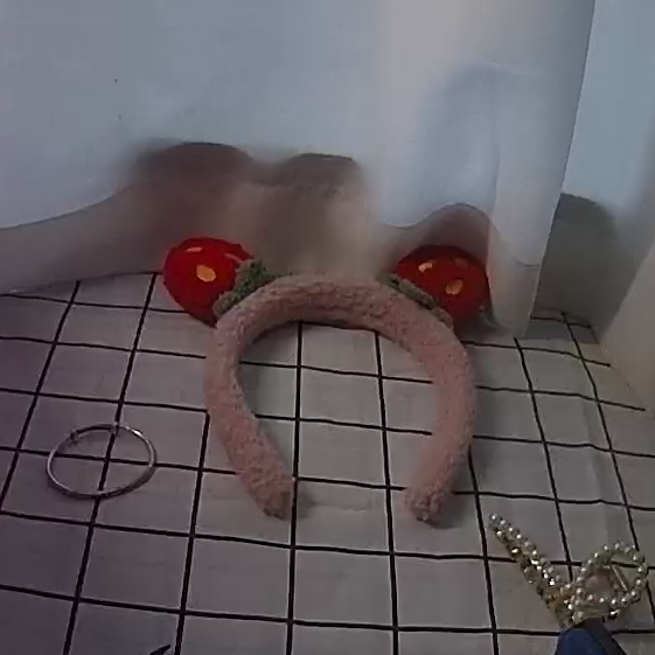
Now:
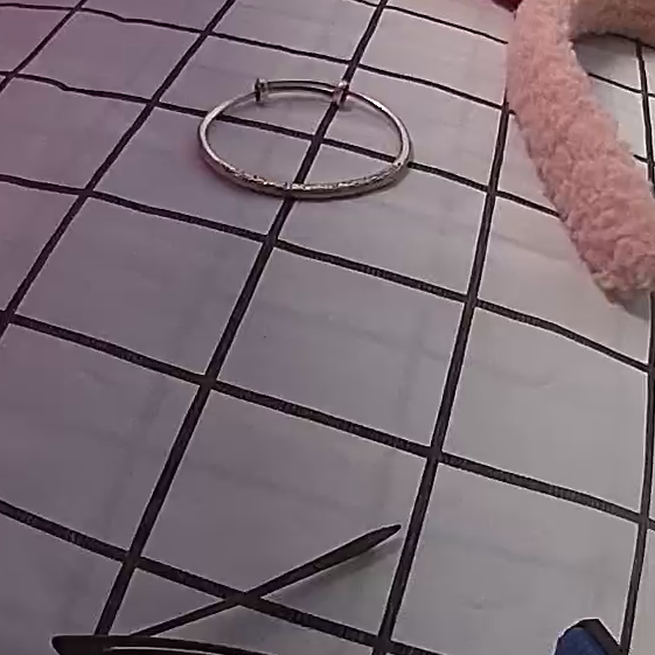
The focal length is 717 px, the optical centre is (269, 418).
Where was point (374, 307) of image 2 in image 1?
[145, 549]
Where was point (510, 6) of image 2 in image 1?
[214, 324]
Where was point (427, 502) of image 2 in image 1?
[182, 633]
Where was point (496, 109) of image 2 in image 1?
[202, 412]
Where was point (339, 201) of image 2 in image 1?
[122, 495]
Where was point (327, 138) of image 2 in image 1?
[112, 458]
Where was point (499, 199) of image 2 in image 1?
[204, 473]
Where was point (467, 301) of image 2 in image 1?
[190, 536]
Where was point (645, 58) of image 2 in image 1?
[302, 336]
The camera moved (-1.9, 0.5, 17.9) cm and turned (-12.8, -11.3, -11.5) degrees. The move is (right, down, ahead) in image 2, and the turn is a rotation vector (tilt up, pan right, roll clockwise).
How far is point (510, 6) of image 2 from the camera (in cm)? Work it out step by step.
Match in image 1: (214, 324)
Lens distortion: too large to triangulate
Depth ≈ 22.0 cm
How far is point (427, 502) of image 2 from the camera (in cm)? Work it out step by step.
Match in image 1: (182, 633)
Lens distortion: too large to triangulate
Depth ≈ 13.4 cm
